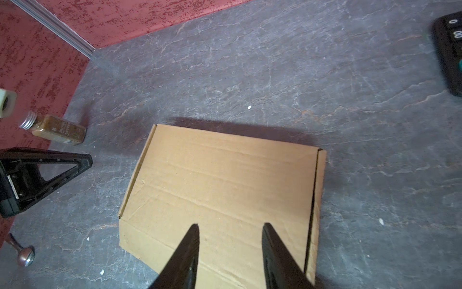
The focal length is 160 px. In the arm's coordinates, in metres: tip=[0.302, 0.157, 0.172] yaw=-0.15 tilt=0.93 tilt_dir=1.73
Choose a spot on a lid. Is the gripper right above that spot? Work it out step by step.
Lid: pixel (219, 180)
Spot straight below the gripper: (270, 220)
Gap right in the image ≈ -0.055 m
Gap up in the image ≈ 0.049 m
Image right, in the arm's axes = (cos(yaw), sin(yaw)) = (cos(-0.15), sin(-0.15)) = (0.989, -0.149)
Image up, in the arm's axes = (-sin(yaw), cos(yaw)) = (0.149, 0.989)
Move = gap right × image right + gap up × image up = -0.055 × (0.989, -0.149) + 0.049 × (0.149, 0.989) = (-0.047, 0.057) m
New position = tip + move = (0.302, 0.157) + (-0.047, 0.057) = (0.255, 0.214) m
Length of the move = √((-0.047)² + 0.057²) = 0.074 m
Lined up (within 0.02 m)? 0.074 ≥ 0.02, so no
